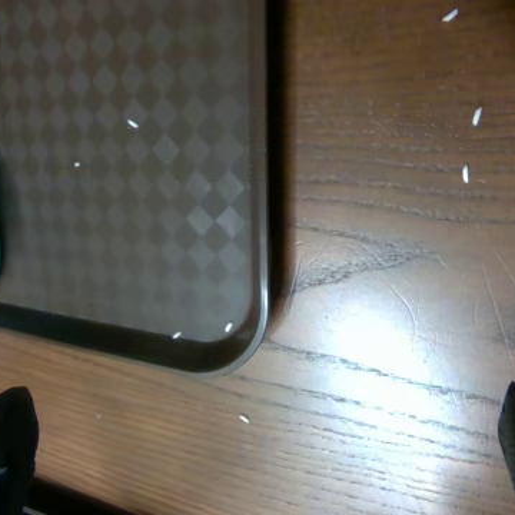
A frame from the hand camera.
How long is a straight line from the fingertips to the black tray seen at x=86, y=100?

Approx. 21.5 cm.

